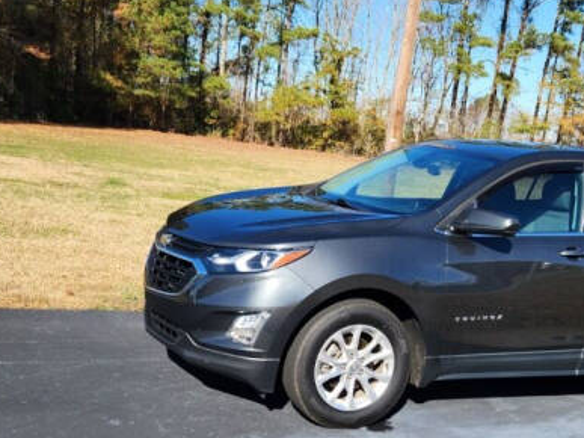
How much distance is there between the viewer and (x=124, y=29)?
41.8 meters

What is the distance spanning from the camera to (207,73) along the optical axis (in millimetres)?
47084

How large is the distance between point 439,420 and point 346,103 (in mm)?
42568

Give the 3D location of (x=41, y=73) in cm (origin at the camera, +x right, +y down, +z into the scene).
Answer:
(-1296, -751, 3782)

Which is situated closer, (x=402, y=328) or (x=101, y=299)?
(x=402, y=328)

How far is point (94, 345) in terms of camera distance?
5.26 meters

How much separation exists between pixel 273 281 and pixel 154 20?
40.1 meters

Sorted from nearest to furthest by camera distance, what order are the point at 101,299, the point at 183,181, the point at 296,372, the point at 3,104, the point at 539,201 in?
the point at 296,372 → the point at 539,201 → the point at 101,299 → the point at 183,181 → the point at 3,104

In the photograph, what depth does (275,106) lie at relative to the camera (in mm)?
45855

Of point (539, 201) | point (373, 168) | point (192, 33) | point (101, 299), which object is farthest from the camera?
point (192, 33)

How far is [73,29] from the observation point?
38.6 meters

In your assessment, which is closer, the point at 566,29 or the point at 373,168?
the point at 373,168

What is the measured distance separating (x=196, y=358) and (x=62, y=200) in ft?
31.3

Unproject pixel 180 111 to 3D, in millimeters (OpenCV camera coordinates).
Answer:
(-6981, -6743, 45443)

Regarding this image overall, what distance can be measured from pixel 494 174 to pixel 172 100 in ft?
136

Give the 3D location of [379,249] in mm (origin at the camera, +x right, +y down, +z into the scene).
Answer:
(519, 185, 4180)

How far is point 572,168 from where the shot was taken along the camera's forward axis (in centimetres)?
490

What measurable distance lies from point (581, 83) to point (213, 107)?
2307 cm

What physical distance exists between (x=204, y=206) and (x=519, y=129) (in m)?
43.2

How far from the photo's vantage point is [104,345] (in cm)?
528

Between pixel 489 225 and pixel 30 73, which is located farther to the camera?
pixel 30 73

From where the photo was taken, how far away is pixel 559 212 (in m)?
4.76

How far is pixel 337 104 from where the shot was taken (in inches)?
1818
